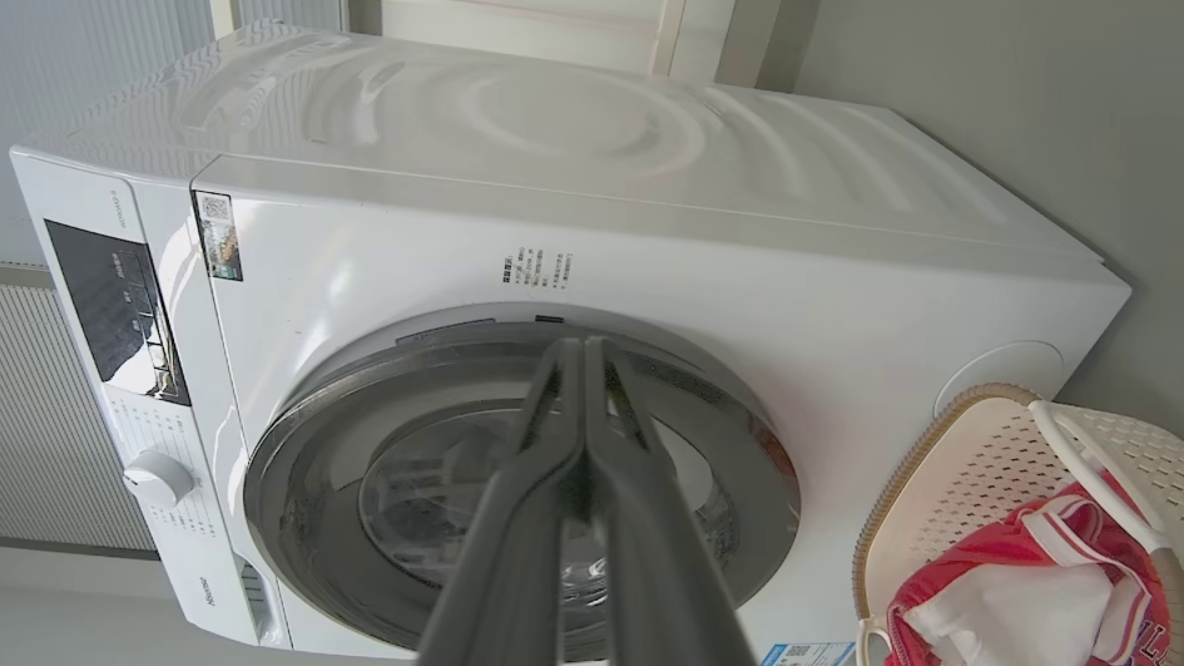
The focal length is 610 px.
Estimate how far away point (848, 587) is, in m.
0.63
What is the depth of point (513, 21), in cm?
120.5
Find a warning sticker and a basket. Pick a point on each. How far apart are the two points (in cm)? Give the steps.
Warning sticker: pixel (534, 266), depth ≈ 42.9 cm
Basket: pixel (996, 457), depth ≈ 47.2 cm
Difference in the image plane ≈ 39.2 cm
Depth difference = 47.2 − 42.9 = 4.3 cm
Straight-line distance = √(difference in the image plane² + depth difference²) = √(39.2² + 4.3²) = 39.4 cm
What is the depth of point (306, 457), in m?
0.48
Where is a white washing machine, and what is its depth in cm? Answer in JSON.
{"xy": [350, 210], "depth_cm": 40.9}
